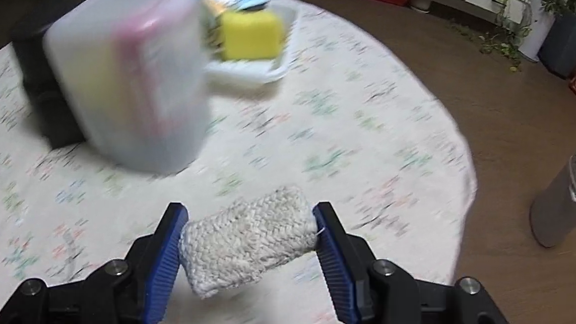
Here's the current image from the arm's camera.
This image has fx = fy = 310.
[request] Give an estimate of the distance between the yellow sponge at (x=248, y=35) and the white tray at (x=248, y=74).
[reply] approximately 6.8 cm
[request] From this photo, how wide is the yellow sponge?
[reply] approximately 7.0 cm
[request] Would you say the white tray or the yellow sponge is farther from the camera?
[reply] the yellow sponge
